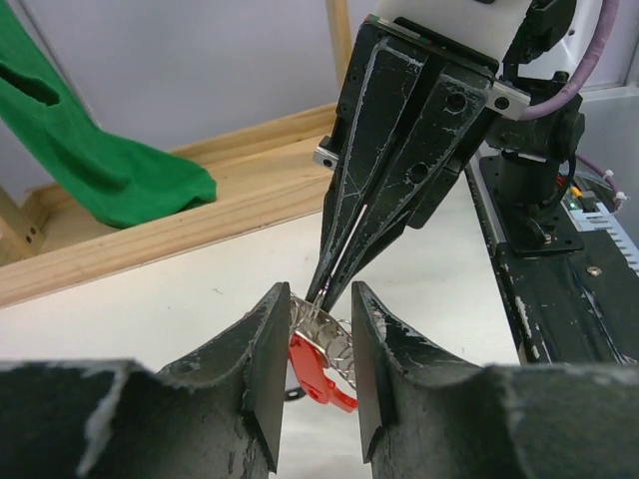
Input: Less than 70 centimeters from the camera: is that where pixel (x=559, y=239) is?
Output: Yes
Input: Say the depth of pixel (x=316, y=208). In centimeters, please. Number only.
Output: 53.3
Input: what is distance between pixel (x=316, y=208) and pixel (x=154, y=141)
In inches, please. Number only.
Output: 18.8
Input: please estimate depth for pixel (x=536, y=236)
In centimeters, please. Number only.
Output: 41.4
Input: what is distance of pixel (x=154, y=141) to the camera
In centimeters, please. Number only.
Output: 81.5
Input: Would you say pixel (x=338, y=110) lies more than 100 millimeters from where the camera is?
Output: Yes
